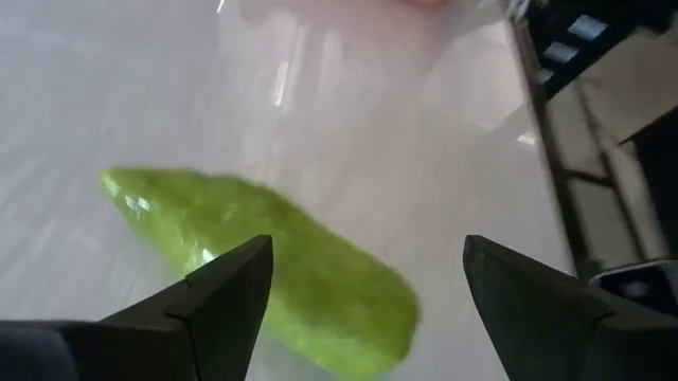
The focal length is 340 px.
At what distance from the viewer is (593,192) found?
163.3cm

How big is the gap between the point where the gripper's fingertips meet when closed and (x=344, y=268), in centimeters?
1.9

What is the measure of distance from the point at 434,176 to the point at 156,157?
16.0cm

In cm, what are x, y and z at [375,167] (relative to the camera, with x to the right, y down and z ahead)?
(2.1, -1.5, 20.8)

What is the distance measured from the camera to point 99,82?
17.5 centimetres

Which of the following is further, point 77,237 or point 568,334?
point 77,237

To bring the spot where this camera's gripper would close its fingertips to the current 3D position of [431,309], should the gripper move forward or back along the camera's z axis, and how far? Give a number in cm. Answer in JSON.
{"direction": "forward", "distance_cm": 6.8}

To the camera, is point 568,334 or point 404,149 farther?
point 404,149

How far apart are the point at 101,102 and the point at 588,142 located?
7.215 ft

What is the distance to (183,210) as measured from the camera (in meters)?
0.117

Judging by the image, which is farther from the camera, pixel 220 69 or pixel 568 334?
pixel 220 69

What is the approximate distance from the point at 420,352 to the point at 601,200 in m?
1.890

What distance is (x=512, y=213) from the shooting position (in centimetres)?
22.9

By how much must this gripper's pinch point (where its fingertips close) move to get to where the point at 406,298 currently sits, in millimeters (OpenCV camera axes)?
(15, 21, 20)

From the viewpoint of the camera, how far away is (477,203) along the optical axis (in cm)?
22.2

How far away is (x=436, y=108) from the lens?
25.2cm

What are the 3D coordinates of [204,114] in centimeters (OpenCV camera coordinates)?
(-7.4, -4.3, 18.6)

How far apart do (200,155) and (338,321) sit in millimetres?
113

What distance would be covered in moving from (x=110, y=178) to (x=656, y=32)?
658 mm

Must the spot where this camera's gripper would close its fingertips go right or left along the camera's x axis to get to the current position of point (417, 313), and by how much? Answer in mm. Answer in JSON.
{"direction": "right", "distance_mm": 19}

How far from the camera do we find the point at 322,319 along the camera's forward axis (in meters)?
0.111

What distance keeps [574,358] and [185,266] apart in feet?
0.364

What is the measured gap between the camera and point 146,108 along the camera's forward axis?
177 millimetres

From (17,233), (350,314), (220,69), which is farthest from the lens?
(220,69)

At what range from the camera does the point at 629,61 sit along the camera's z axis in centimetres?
242.9

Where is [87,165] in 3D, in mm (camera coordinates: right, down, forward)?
(-115, -13, 154)

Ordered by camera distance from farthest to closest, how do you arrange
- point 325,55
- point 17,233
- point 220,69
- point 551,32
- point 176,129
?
point 551,32 → point 325,55 → point 220,69 → point 176,129 → point 17,233
